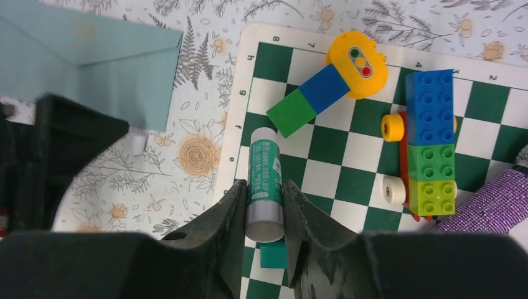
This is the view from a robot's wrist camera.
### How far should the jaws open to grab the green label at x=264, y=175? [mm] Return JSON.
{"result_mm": 18}

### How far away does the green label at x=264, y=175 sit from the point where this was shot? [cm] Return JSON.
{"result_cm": 14.5}

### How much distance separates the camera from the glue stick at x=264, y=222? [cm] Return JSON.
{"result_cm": 12.3}

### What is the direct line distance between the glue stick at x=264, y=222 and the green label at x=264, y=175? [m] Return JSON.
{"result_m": 0.030}

